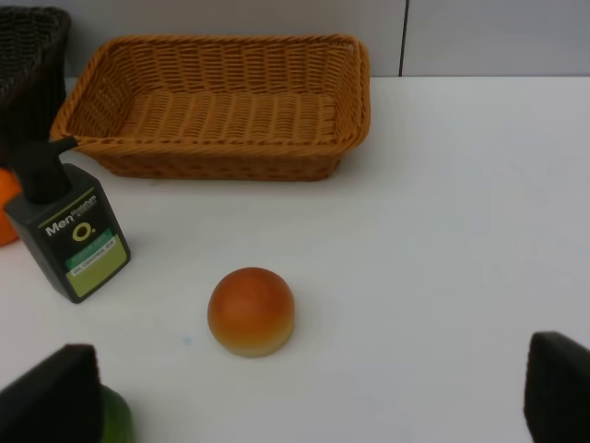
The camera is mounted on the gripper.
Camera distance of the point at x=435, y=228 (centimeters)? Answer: 50.5cm.
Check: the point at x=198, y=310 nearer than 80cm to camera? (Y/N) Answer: Y.
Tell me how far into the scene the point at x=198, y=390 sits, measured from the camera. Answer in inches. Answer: 16.1in.
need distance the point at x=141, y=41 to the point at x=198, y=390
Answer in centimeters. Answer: 41.2cm.
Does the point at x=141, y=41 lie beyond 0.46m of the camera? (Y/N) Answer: Y.
